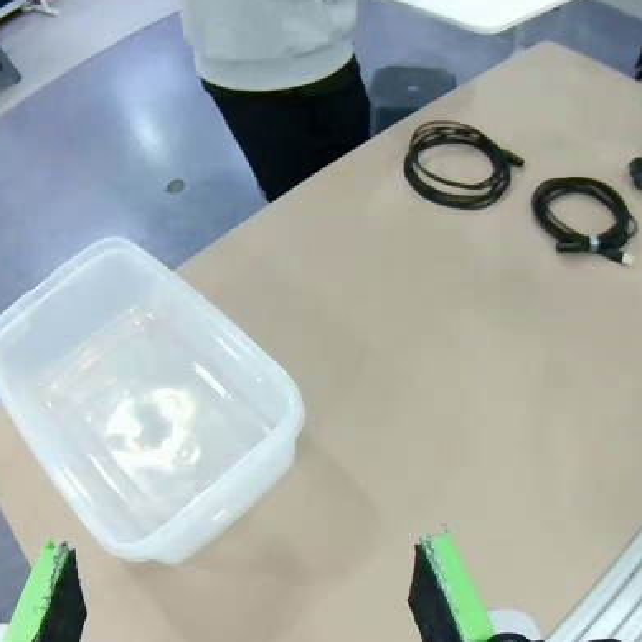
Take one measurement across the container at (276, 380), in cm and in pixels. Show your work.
True size ≈ 21.5 cm
Edge pixels: (48, 474), (233, 323)
Size in the image = √((233 − 48)² + (474 − 323)²) = 239 px
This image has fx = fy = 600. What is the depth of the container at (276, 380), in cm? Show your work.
Depth = focal length × true size ÷ size in the image = 600 × 21.5 ÷ 239 = 54.0 cm
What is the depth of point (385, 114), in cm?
159.8
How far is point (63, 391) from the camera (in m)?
0.678
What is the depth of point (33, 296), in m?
0.629
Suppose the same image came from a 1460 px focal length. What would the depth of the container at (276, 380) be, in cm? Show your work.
Depth = focal length × true size ÷ size in the image = 1460 × 21.5 ÷ 239 = 131.3 cm
